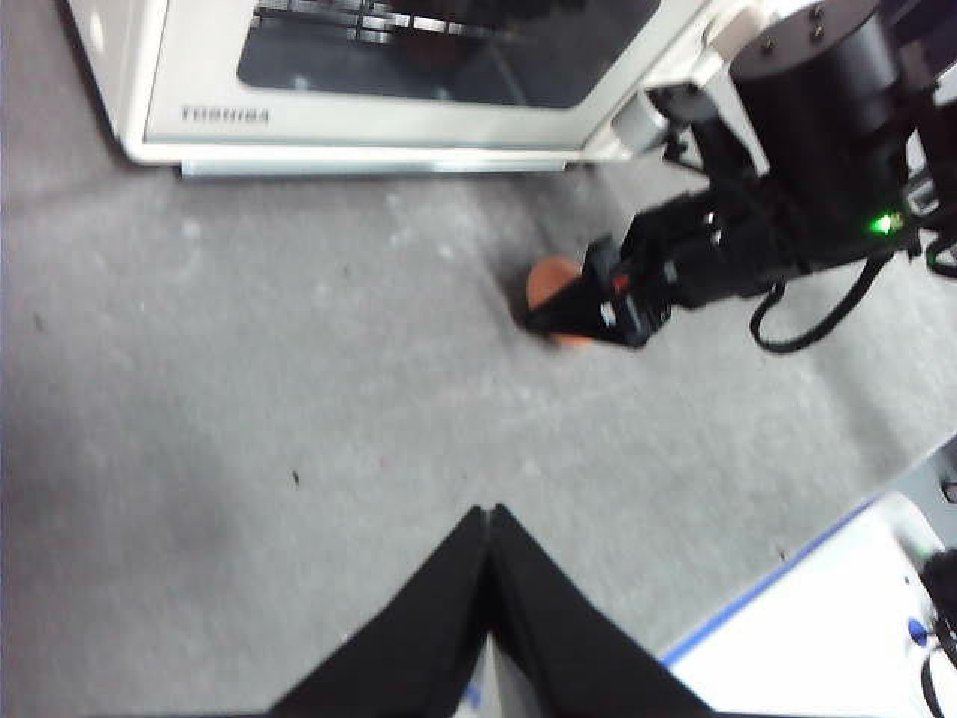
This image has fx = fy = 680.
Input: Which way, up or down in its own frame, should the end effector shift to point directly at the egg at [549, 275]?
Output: down
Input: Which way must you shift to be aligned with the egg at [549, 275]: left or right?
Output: right
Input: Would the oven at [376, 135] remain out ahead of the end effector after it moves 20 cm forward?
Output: Yes
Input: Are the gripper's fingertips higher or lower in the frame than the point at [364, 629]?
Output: Higher
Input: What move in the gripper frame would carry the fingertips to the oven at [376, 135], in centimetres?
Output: 6 to the left, 6 up and 29 forward
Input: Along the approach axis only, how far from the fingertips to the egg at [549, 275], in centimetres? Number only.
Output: 32
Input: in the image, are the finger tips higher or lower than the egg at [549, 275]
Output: Lower
